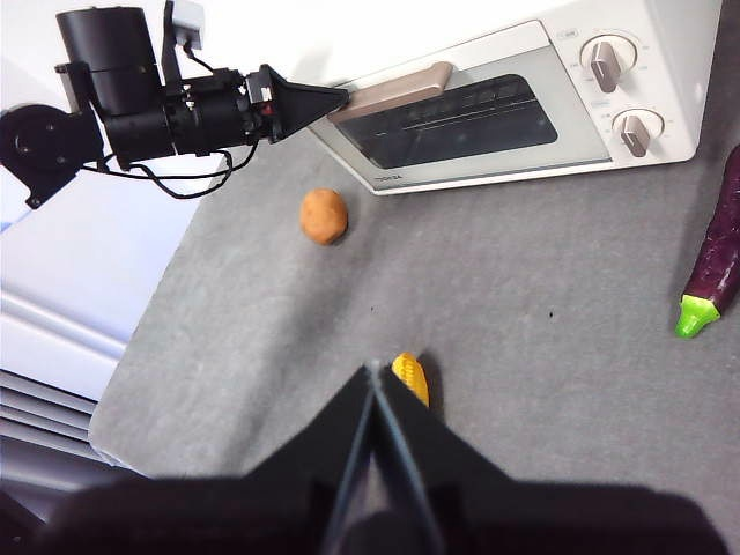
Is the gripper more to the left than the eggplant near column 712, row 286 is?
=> yes
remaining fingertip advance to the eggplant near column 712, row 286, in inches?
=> roughly 9.0 inches
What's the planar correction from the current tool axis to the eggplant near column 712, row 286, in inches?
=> 9.4 inches right, 2.7 inches down
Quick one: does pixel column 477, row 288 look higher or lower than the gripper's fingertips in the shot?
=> higher
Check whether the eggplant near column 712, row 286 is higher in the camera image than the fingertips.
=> yes
